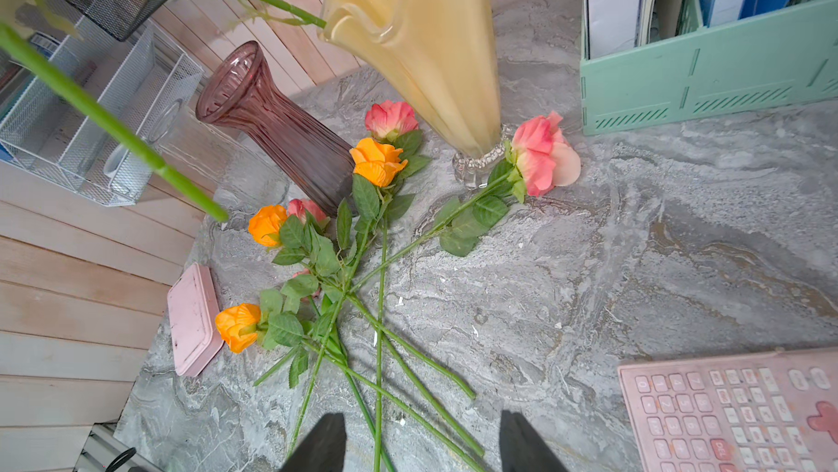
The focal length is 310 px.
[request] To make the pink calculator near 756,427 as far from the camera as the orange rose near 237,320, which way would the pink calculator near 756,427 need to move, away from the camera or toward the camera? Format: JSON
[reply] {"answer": "away from the camera"}
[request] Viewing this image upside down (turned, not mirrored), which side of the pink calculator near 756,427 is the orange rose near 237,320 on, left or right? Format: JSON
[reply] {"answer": "right"}
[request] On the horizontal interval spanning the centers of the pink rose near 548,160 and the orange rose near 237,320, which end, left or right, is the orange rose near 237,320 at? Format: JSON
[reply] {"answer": "left"}
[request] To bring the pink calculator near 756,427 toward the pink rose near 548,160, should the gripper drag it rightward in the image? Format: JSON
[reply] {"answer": "no"}
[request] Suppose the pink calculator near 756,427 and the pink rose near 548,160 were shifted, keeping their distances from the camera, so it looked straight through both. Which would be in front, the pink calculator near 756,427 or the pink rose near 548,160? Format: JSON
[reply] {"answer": "the pink calculator"}
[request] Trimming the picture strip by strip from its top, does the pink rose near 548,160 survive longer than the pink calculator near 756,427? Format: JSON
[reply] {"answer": "no"}
